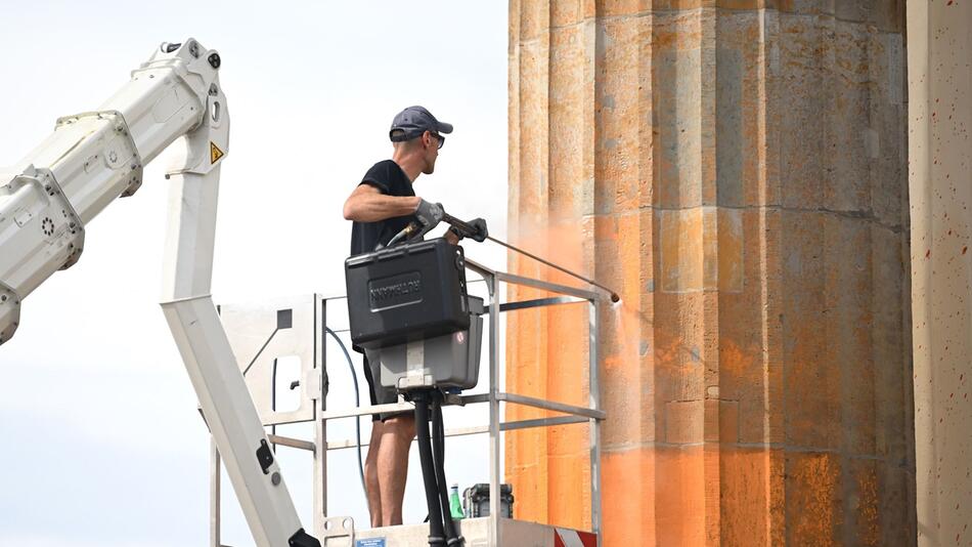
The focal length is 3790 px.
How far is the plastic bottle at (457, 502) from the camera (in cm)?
1996.9
